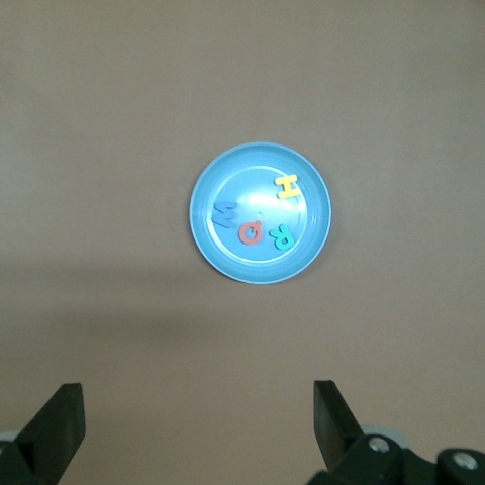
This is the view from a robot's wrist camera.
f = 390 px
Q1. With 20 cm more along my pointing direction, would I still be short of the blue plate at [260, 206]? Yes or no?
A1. Yes

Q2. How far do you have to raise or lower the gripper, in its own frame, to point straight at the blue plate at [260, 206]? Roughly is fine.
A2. Up: 7 cm

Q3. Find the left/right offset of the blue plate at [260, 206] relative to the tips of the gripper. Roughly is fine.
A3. Right: 6 cm

